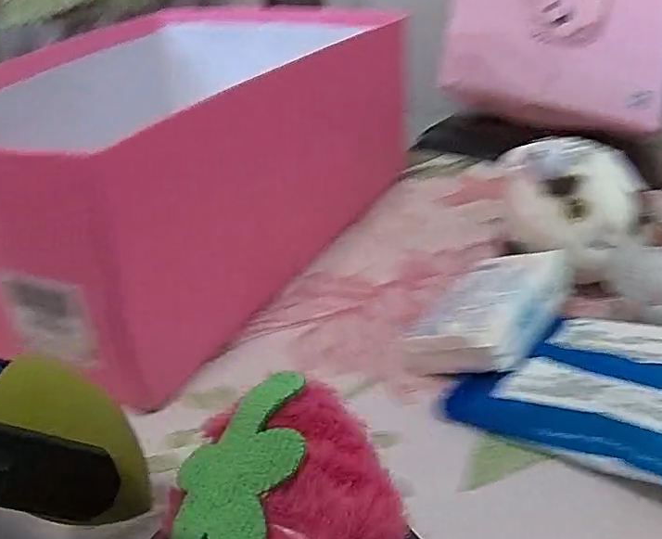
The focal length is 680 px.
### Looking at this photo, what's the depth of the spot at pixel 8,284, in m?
The depth is 0.264 meters.

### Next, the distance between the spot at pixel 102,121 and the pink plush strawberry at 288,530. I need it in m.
approx 0.420 meters

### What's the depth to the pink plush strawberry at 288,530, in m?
0.117 meters.

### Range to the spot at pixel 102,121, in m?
Approximately 0.475 meters.

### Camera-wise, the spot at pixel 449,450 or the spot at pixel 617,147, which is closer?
Pretty sure it's the spot at pixel 449,450.

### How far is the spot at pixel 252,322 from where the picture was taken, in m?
It's 0.313 meters away.

